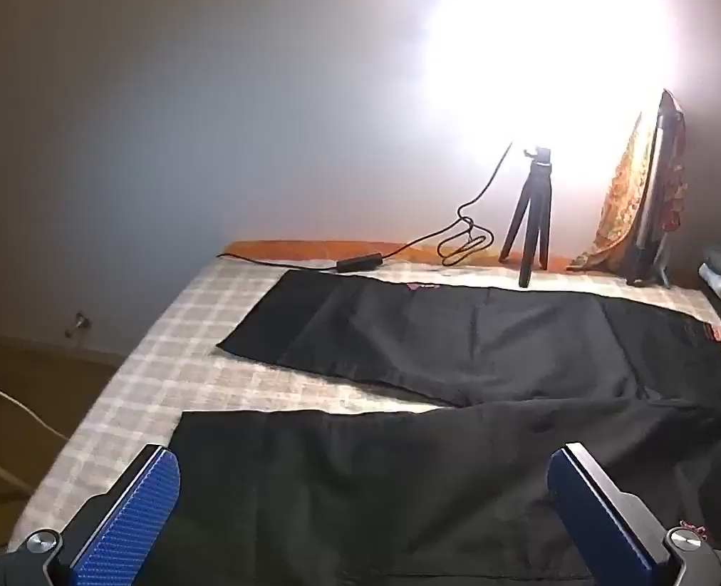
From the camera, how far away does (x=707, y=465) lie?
28.4cm

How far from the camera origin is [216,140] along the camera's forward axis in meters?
0.674

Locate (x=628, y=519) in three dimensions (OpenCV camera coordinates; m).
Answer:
(0.052, 0.043, 0.066)

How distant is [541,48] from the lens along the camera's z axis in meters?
0.513

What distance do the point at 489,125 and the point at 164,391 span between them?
0.554 metres

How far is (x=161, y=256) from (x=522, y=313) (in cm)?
66.5

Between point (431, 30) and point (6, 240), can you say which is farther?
point (6, 240)

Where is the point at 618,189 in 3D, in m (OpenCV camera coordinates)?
(0.394, -0.165, 0.582)

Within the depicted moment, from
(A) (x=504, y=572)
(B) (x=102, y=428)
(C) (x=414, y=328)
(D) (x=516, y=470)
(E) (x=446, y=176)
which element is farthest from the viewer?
(E) (x=446, y=176)

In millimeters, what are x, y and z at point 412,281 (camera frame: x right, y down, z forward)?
(70, -15, 593)

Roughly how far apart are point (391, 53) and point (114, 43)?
1.594 feet

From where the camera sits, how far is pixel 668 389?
376 millimetres

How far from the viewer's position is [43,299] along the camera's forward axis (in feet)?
2.985

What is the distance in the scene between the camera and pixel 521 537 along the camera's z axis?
25.8 centimetres

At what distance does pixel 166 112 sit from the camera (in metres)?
0.656

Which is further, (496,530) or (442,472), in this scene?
(442,472)

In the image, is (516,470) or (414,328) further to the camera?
(414,328)

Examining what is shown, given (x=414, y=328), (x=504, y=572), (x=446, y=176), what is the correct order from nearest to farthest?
(x=504, y=572) < (x=414, y=328) < (x=446, y=176)

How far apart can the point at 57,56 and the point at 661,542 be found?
3.232 ft

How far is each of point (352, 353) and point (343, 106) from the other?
380 millimetres

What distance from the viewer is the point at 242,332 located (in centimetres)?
50.6

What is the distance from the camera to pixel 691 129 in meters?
0.530

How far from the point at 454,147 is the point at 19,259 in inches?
40.15
